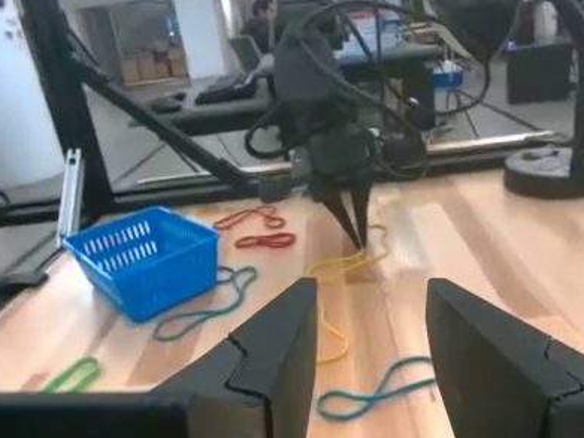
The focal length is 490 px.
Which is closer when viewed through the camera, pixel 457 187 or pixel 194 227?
pixel 194 227

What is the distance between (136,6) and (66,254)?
3493 mm

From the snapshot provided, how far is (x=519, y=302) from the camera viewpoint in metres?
0.402

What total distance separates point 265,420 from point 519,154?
70.3 cm

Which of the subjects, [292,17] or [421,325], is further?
[292,17]

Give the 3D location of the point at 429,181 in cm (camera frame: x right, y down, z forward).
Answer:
(20.3, -5.5, 70.3)

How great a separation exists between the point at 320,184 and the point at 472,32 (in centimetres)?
23.7

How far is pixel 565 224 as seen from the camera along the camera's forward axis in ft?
1.694

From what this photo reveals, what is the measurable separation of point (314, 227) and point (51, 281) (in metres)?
0.312

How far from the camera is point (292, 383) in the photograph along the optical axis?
74 millimetres

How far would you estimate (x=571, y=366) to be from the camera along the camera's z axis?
0.064 m

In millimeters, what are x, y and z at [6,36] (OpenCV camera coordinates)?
(-2036, -1306, 3572)

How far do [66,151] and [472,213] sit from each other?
0.599 m

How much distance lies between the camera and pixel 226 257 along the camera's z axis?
0.568 m

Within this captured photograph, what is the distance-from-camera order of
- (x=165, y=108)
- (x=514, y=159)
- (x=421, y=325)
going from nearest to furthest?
(x=421, y=325), (x=514, y=159), (x=165, y=108)

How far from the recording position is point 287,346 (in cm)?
7.3

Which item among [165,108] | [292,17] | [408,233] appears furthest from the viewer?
[165,108]

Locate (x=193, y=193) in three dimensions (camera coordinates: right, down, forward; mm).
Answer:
(-150, -39, 759)

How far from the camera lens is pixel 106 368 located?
40.7 cm

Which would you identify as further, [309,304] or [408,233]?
[408,233]

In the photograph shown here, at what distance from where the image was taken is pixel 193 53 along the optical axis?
3.708 metres

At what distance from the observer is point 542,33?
3652mm

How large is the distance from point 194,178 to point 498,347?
0.794 metres
